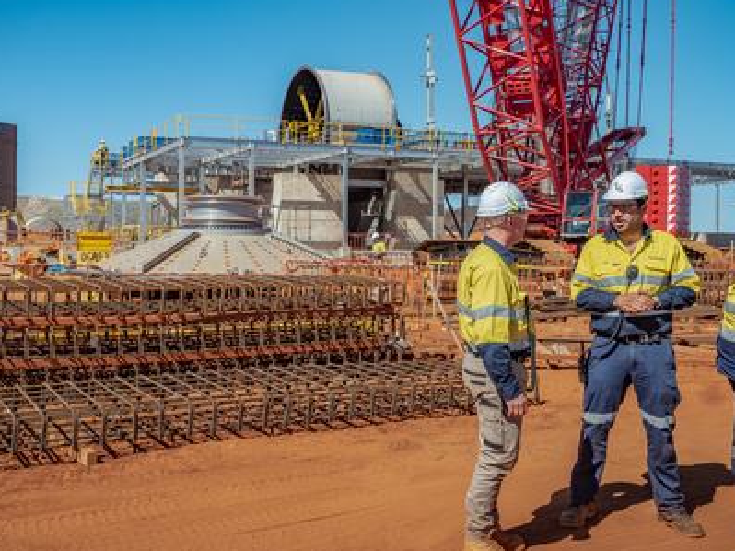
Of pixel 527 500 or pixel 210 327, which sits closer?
pixel 527 500

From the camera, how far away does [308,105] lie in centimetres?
3606

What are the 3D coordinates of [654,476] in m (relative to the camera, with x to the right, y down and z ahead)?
(1.61, 1.13, 4.79)

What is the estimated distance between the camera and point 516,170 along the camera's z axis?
97.4ft

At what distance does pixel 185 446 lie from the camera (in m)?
6.71

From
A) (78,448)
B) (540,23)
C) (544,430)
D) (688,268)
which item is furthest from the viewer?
(540,23)

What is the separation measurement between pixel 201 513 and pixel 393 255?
675 inches

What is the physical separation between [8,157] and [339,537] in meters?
41.3

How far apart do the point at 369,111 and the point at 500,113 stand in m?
6.69

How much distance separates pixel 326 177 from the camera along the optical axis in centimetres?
3024

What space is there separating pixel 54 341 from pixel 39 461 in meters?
2.37

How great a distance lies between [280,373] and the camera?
28.1ft

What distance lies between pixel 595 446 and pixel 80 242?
71.4 ft

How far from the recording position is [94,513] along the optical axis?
5.00 meters

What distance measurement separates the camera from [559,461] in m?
6.43

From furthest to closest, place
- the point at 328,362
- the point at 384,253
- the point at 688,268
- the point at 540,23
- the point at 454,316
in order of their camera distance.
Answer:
the point at 540,23 → the point at 384,253 → the point at 454,316 → the point at 328,362 → the point at 688,268

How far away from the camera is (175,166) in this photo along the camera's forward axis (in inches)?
1224

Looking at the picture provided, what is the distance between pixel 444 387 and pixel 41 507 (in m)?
4.27

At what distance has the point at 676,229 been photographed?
2295 cm

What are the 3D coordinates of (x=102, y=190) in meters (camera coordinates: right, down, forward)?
(-10.85, -3.47, 33.69)

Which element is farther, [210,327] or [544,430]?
[210,327]

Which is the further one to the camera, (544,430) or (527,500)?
(544,430)

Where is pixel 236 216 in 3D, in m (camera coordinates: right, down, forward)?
(-2.34, -1.05, 14.81)
